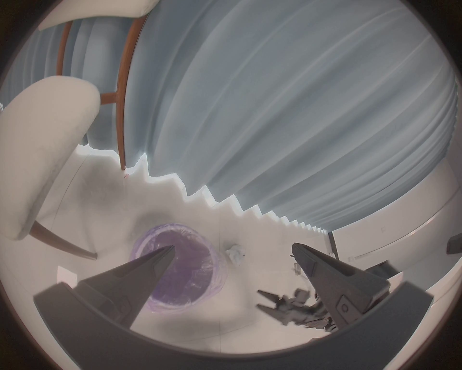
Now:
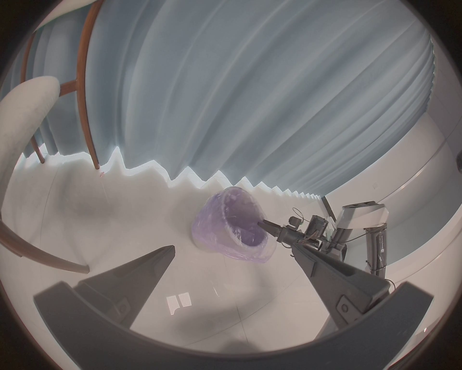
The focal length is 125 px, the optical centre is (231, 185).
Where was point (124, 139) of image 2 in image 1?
[154, 151]
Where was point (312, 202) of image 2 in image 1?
[317, 235]
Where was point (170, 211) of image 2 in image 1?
[181, 223]
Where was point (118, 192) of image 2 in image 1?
[138, 195]
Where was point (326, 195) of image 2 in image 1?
[333, 231]
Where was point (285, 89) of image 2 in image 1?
[307, 138]
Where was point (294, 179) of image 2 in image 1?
[303, 212]
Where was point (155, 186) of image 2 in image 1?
[173, 197]
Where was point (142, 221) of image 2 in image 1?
[154, 226]
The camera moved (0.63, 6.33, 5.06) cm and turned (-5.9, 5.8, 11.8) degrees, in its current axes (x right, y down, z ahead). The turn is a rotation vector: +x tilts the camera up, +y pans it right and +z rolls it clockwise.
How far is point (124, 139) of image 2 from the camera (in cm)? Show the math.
Match in image 1: (154, 151)
Lens distortion: too large to triangulate
Estimated depth ≈ 34.6 cm
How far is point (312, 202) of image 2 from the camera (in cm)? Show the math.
Match in image 1: (317, 235)
Lens distortion: too large to triangulate
Estimated depth ≈ 155.2 cm
